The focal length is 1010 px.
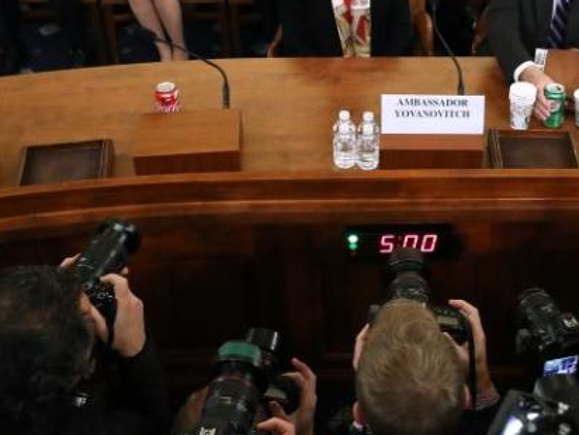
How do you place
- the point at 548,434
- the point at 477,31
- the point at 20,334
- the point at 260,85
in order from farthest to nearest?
the point at 477,31
the point at 260,85
the point at 20,334
the point at 548,434

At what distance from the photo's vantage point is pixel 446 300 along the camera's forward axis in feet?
8.69

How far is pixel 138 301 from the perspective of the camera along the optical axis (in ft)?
7.00

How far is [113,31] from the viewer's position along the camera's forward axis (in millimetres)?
4479

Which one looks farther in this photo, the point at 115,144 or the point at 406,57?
the point at 406,57

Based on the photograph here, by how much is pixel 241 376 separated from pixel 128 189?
2.34 feet

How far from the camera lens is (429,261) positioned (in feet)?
8.29

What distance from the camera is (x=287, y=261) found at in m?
2.57

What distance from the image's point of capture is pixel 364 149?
258cm

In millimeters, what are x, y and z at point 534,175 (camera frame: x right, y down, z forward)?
(593, -101, 2388)

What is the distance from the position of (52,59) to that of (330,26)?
168 cm

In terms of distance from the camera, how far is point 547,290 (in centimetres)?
259

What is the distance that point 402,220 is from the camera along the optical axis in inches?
97.0

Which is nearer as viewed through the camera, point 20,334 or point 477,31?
point 20,334

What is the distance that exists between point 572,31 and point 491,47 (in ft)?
1.06

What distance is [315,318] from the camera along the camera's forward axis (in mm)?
2680

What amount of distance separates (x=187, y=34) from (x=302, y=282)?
7.72 ft

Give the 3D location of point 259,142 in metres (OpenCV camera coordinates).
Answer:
(-0.08, -0.20, 2.69)

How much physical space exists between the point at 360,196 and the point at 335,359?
21.7 inches

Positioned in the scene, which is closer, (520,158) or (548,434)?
(548,434)

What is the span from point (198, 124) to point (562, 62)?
3.70 ft

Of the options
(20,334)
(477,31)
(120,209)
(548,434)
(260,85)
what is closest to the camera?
(548,434)

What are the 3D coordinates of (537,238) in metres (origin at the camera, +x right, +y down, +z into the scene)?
(0.62, 0.05, 2.49)
